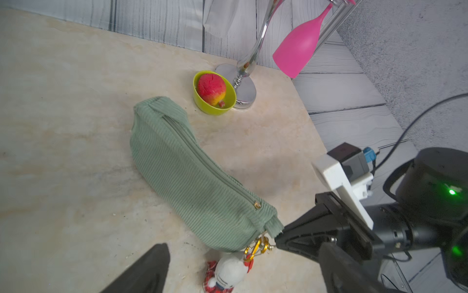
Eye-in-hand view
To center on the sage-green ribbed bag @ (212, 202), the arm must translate left.
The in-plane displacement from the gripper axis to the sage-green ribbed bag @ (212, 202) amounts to 4.1 cm left and 8.1 cm down.
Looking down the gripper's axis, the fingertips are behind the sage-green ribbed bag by 12.6 cm.
